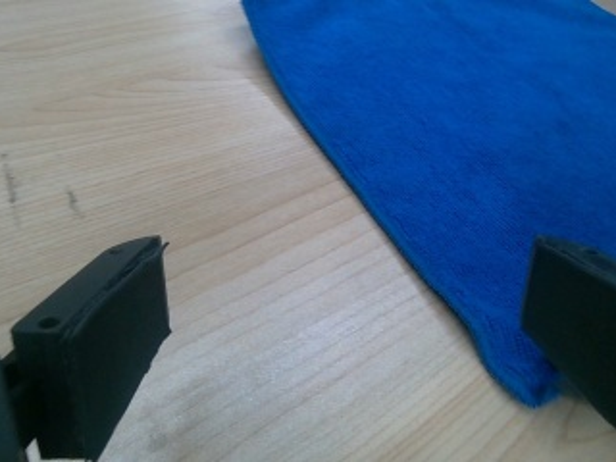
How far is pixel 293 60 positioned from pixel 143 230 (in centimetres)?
13.7

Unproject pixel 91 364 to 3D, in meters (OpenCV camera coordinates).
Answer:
(-0.035, 0.021, 0.066)

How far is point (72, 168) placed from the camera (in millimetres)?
180

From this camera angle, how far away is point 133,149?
0.191 metres

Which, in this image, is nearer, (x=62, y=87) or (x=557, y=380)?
(x=557, y=380)

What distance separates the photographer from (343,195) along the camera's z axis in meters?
0.193

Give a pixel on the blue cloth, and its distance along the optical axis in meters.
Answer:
(507, 145), 0.226 meters

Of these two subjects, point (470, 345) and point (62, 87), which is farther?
point (62, 87)

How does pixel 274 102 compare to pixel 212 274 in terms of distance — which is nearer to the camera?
pixel 212 274

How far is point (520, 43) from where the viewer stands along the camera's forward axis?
11.47 inches

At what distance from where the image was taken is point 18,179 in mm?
172

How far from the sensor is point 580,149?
0.765ft

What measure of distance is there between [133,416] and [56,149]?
125 mm

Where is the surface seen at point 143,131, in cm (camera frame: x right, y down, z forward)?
(-7.9, -4.8, 19.8)

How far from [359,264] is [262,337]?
0.050 m

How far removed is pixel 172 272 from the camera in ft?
0.520

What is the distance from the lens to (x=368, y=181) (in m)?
0.198

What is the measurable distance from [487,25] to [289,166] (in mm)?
205
